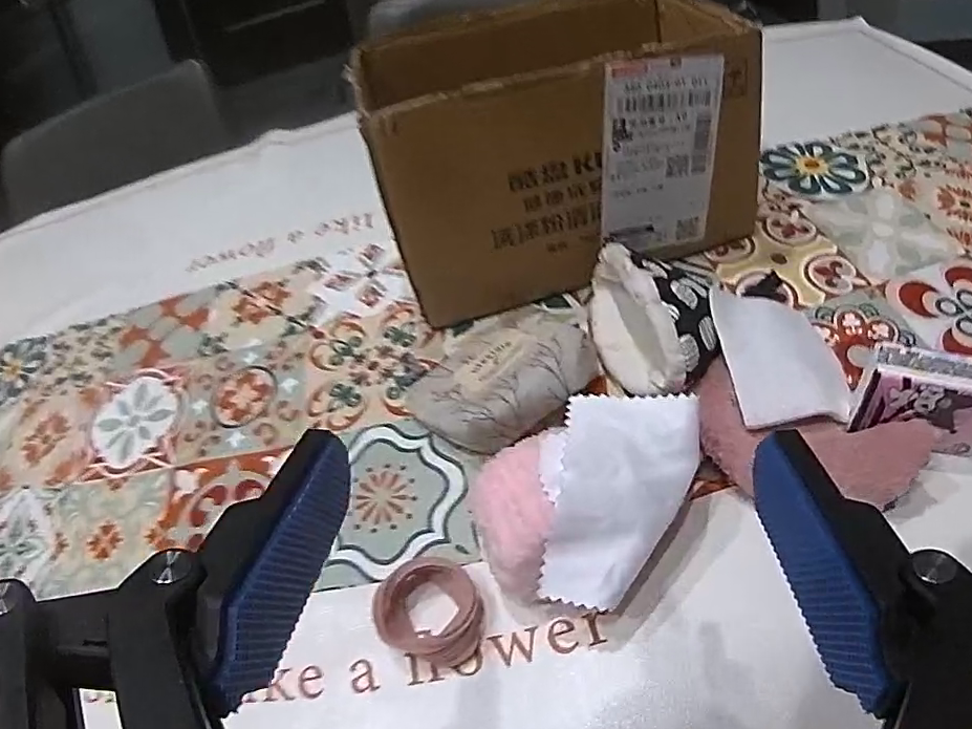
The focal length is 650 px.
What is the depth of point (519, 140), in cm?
34.0
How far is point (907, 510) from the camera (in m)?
0.257
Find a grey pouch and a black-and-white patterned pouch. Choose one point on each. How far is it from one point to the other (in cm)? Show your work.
Grey pouch: at (506, 395), depth ≈ 31.5 cm
Black-and-white patterned pouch: at (653, 322), depth ≈ 31.0 cm
Difference across the image ≈ 8.0 cm
Depth difference = 31.5 - 31.0 = 0.5 cm
Distance = √(difference across the image² + depth difference²) = √(8.0² + 0.5²) = 8.0 cm
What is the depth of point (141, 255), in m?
0.545
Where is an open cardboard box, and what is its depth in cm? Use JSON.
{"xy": [559, 144], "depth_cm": 34.9}
